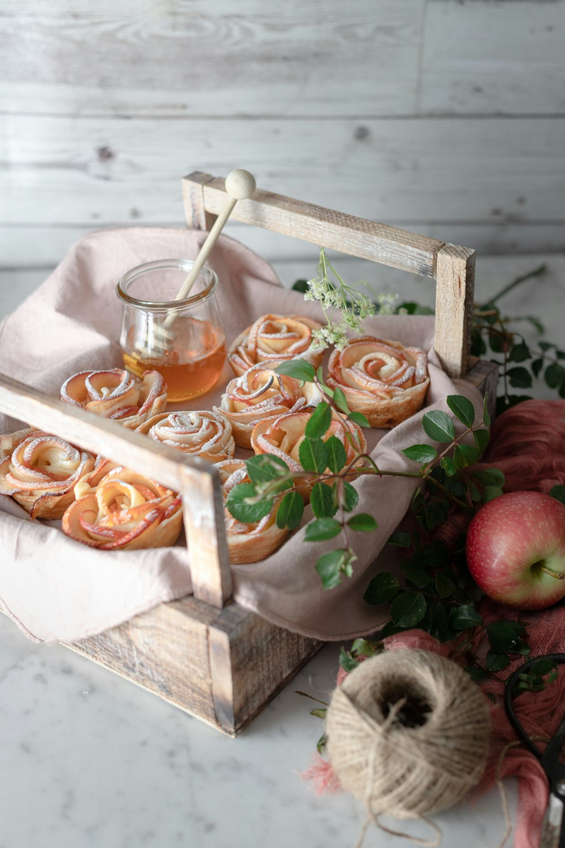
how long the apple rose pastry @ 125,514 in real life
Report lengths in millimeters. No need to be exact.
66

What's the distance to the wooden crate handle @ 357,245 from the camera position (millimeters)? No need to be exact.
838

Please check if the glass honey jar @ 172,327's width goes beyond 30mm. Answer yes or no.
Yes.

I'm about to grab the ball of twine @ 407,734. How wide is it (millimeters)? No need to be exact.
80

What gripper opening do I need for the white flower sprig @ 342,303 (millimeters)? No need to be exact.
48

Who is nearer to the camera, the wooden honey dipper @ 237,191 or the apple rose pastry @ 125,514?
apple rose pastry

